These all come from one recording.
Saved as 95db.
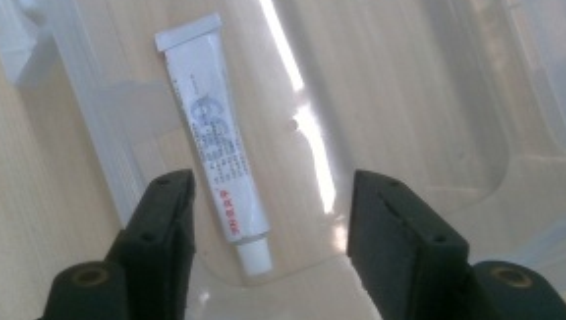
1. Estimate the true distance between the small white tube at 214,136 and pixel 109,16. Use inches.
3.4 inches
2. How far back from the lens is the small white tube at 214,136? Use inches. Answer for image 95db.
8.0 inches
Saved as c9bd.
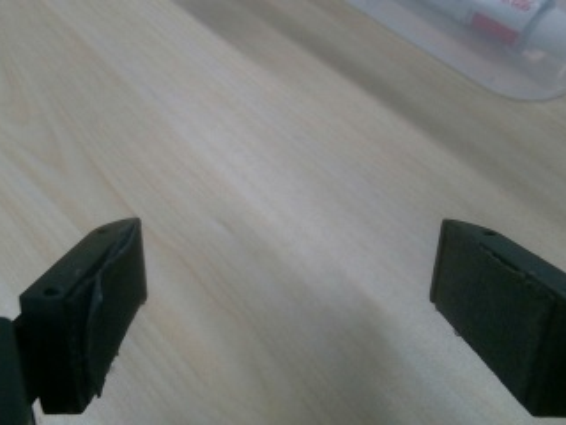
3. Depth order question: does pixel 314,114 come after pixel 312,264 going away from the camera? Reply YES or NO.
YES
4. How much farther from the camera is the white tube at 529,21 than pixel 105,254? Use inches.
3.4 inches
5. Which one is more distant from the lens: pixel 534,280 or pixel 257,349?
pixel 257,349
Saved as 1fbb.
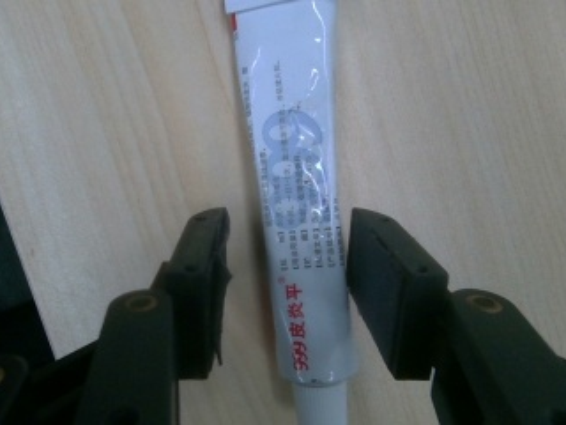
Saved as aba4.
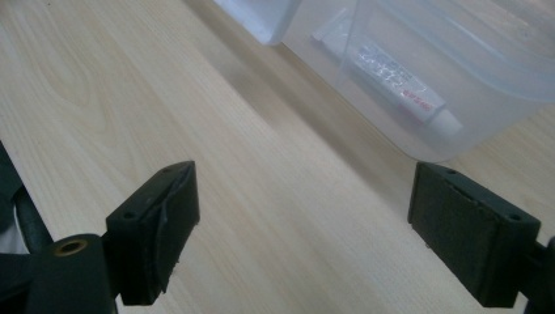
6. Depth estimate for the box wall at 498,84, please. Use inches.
8.4 inches
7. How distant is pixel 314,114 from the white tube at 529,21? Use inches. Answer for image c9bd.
3.6 inches
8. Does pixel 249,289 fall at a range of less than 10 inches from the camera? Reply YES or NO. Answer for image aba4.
YES
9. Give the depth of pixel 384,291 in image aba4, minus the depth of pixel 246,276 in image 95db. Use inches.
-2.0 inches
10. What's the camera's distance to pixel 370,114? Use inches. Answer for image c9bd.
6.6 inches
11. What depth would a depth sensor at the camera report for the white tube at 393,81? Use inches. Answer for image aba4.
7.7 inches
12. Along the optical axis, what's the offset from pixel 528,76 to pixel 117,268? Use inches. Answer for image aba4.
-5.9 inches
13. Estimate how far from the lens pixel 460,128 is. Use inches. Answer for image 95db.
9.4 inches
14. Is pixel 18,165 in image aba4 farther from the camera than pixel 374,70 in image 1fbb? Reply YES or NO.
YES
